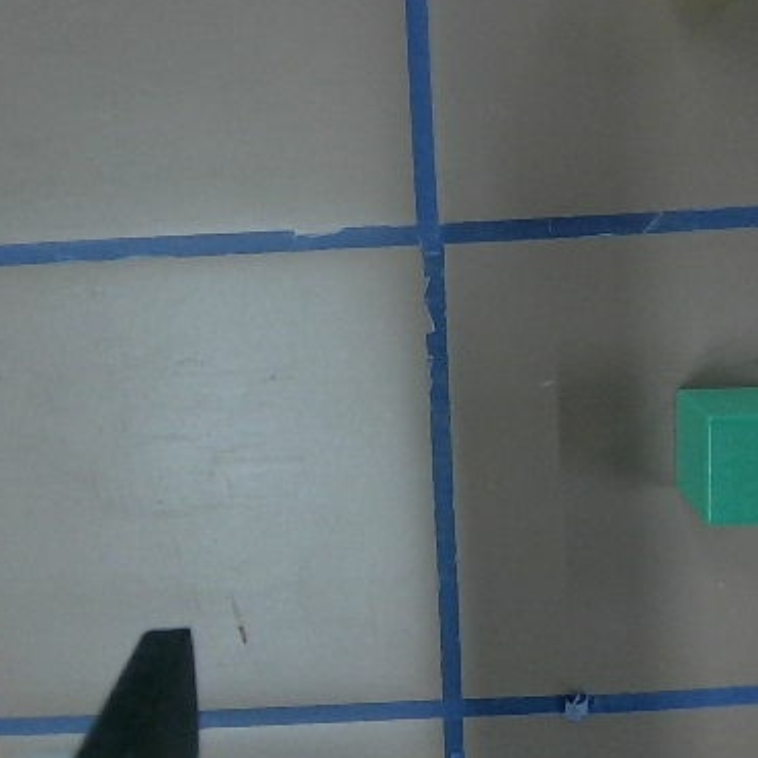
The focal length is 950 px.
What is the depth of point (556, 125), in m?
0.434
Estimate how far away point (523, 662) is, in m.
0.474
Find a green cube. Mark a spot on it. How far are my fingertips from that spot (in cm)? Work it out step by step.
Where the fingertips would meet: at (476, 645), depth ≈ 16.0 cm
Green cube: at (746, 439), depth ≈ 40.3 cm
Ahead = object depth − fingertip depth = 40.3 − 16.0 = 24.3 cm
Right of the fingertips ≈ 13.3 cm
Down from the fingertips ≈ 0.0 cm
Total distance = √(ahead² + right² + down²) = √(24.3² + 13.3² + 0.0²) = 27.7 cm
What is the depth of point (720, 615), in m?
0.469
